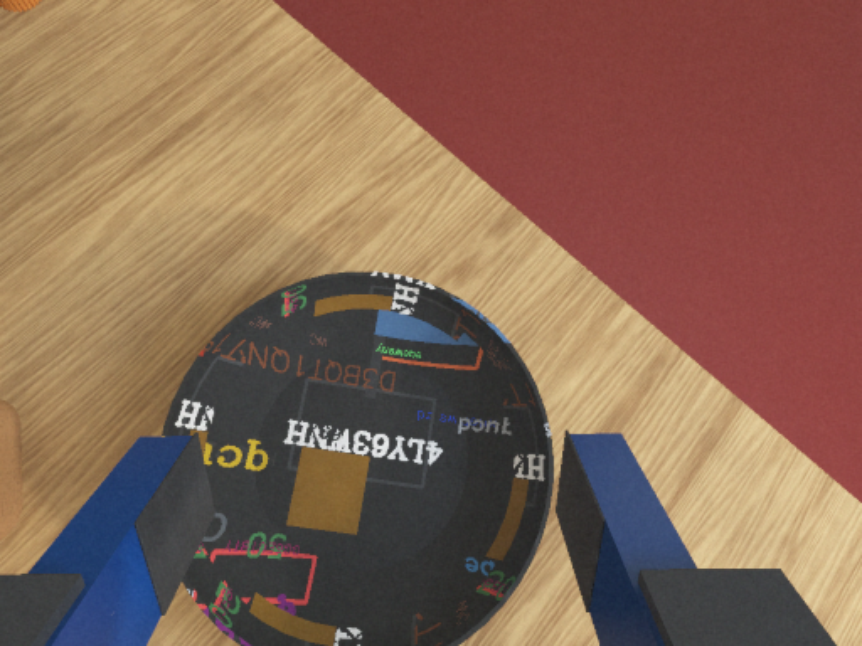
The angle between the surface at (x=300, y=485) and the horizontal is 0 degrees.
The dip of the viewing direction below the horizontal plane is 73 degrees.
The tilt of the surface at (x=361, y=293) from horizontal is 57 degrees.
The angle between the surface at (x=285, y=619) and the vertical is 41 degrees.
